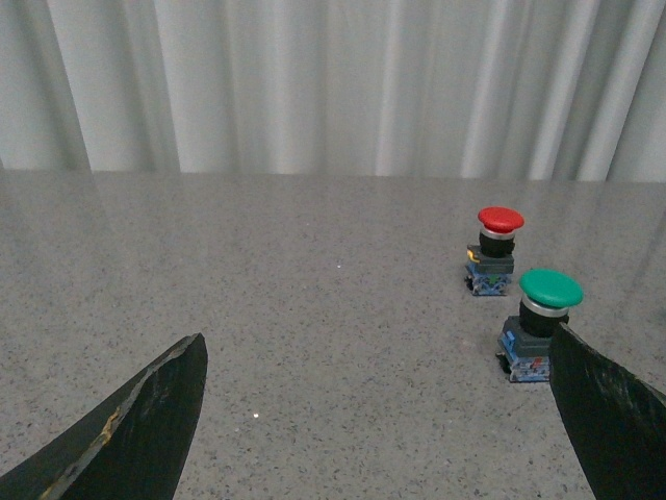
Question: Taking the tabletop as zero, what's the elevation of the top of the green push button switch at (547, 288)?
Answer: Measured up from the tabletop, the highest point of the green push button switch at (547, 288) is at 7.5 centimetres.

